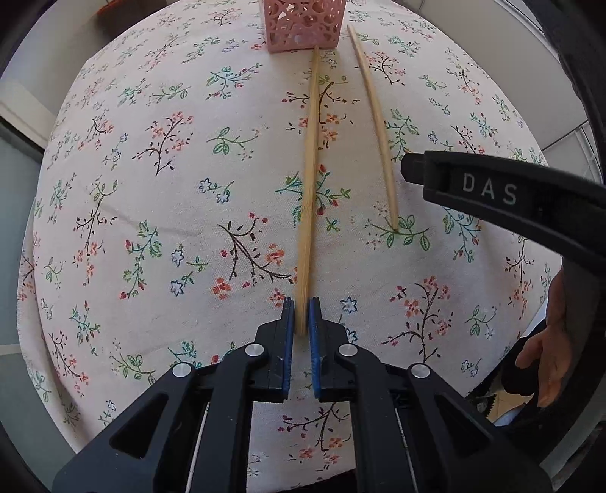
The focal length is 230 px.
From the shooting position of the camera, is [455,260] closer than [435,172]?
No

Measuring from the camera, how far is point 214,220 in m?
0.131

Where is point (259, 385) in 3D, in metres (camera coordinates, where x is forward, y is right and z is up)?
(0.067, -0.014, -0.045)

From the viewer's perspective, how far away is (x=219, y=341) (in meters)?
0.121

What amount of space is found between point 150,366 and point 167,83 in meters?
0.234

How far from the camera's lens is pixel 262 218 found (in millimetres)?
133

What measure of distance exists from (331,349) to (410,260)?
8.1 cm

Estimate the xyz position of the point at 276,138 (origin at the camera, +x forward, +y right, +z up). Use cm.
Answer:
(14.2, -1.8, 7.3)

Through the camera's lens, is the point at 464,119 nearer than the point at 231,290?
No

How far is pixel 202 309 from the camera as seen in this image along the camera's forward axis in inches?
4.84

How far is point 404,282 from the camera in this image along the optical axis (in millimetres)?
131

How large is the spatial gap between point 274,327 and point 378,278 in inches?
2.69

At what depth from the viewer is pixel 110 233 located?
0.126 m

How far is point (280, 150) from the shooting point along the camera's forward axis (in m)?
0.141

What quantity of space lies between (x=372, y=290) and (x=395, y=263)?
2.2cm

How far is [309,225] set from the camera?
132 mm

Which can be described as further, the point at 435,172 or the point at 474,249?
the point at 474,249

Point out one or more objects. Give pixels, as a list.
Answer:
- pink lattice holder [303, 24]
